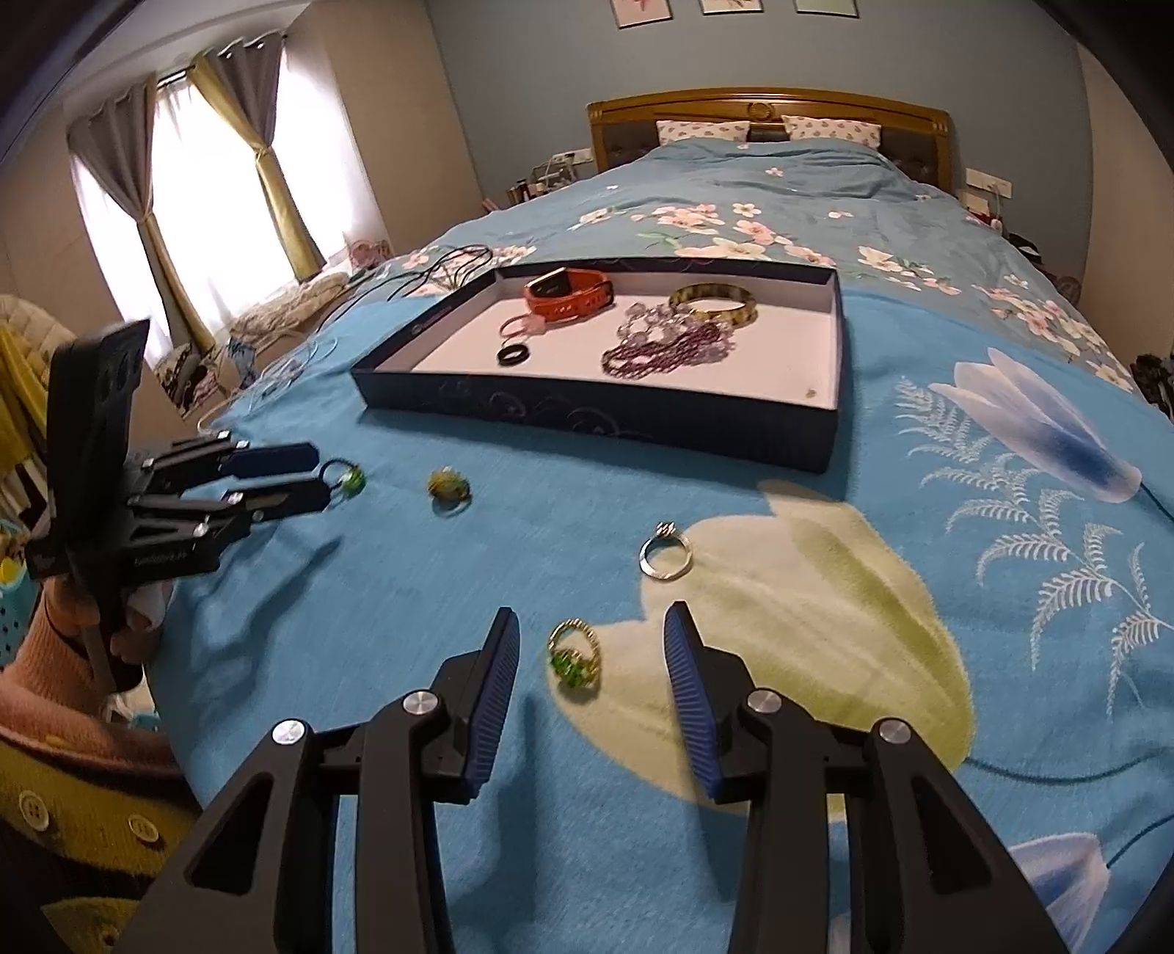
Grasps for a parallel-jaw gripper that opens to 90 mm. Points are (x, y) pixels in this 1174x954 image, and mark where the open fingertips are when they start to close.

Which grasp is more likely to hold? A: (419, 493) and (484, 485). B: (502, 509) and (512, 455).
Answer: A

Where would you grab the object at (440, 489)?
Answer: [[440, 515], [460, 462]]

